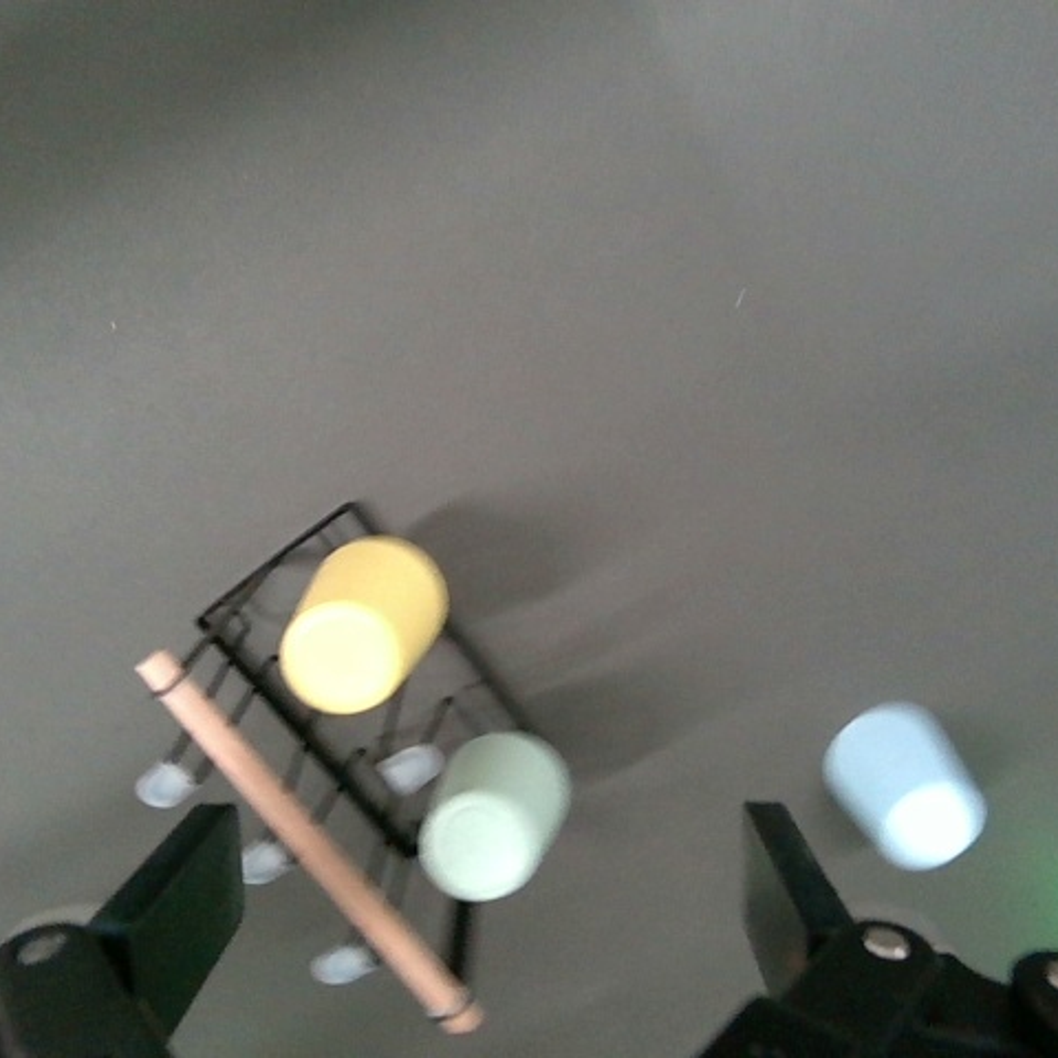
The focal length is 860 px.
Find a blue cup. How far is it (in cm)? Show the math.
Position in the image: (902, 785)
Opposite edges: (857, 716), (951, 858)
Span in the image = sqrt((951 - 857)**2 + (858 - 716)**2) = 170 px
True span ~ 10.5 cm
Distance = focal length * true span / span in the image = 860 * 10.5 / 170 = 53.1 cm
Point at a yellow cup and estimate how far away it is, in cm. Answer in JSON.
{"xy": [360, 627], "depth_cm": 39.5}
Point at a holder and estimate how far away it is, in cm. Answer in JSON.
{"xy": [329, 739], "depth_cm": 58.5}
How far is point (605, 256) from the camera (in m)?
0.498
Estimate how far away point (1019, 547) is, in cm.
55.4
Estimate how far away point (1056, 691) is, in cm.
58.4
